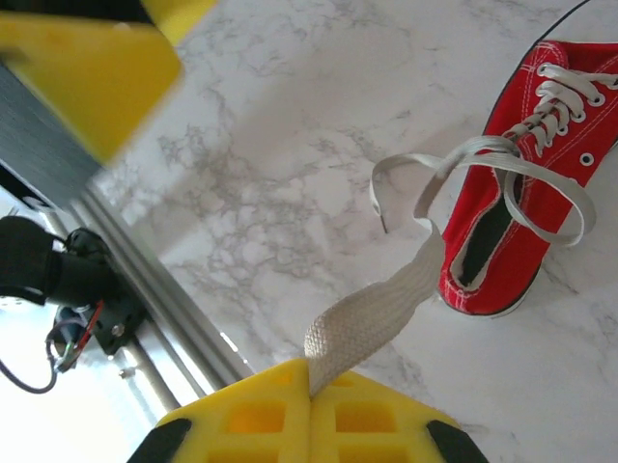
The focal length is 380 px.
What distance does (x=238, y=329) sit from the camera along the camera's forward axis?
1.208ft

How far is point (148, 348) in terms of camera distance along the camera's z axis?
41.8 cm

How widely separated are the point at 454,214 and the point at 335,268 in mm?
115

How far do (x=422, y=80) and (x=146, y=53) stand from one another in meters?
0.308

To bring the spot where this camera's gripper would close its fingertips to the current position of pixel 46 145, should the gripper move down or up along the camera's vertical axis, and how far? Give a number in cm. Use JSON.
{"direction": "up", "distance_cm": 6.1}

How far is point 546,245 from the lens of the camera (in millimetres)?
235

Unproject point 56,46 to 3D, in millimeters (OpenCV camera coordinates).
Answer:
(-65, -48, 96)

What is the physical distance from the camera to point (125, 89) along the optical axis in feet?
0.342

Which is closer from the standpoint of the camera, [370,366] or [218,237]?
[370,366]

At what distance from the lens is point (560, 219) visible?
0.784 ft

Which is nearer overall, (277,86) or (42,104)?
(42,104)

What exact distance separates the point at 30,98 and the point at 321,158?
0.303 meters

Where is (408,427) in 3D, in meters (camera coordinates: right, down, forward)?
(0.017, 0.032, 0.062)

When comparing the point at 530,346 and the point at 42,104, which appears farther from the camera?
the point at 530,346

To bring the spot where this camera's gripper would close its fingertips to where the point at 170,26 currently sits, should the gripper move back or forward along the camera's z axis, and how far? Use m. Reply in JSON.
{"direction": "forward", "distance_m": 0.103}

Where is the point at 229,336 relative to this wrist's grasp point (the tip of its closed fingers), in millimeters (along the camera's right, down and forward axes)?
(-78, 63, 278)

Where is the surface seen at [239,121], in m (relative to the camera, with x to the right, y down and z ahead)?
(-0.083, -0.137, 0.455)

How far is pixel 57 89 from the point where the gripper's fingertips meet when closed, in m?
0.097

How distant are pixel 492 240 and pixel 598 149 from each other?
3.67 inches

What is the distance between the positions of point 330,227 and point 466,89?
0.171m

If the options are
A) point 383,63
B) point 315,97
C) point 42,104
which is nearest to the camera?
point 42,104

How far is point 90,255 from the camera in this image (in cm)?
48.0

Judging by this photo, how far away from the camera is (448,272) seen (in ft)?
0.734

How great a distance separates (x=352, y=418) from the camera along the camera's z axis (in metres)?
0.073

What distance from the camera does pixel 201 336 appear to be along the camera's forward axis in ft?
1.275

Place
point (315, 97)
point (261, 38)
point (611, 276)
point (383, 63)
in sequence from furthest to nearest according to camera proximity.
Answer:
point (261, 38) > point (315, 97) > point (383, 63) > point (611, 276)

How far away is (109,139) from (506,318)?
10.52 inches
